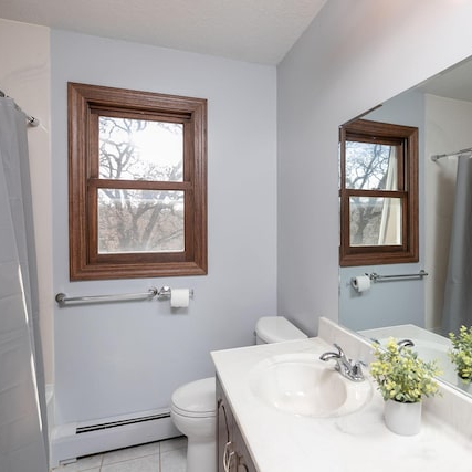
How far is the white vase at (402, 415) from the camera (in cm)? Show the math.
Endpoints: (383, 417), (421, 417)
Actual size ≈ 9.6 cm
Size in pixels = 421 - 383 = 38 px
Focal length ≈ 310 px
Distance = focal length × actual size / size in pixels = 310 × 9.6 / 38 = 78.3 cm
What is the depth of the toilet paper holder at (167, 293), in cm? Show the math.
Endpoints: (153, 292), (194, 292)
Actual size ≈ 25.1 cm
Size in pixels = 194 - 153 = 41 px
Distance = focal length × actual size / size in pixels = 310 × 25.1 / 41 = 189.8 cm
